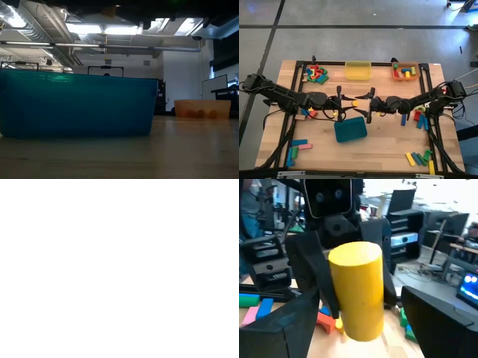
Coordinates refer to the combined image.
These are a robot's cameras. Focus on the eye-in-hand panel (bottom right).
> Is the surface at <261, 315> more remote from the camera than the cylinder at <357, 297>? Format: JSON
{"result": true}
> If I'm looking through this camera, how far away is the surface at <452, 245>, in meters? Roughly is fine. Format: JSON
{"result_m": 3.62}
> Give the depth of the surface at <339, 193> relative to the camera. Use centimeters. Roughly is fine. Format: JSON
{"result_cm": 15}
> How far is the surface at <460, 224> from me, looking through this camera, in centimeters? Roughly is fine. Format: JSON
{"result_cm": 389}
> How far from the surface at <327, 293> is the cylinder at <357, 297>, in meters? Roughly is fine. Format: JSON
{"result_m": 0.02}
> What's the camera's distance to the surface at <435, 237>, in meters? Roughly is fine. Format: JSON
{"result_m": 4.08}
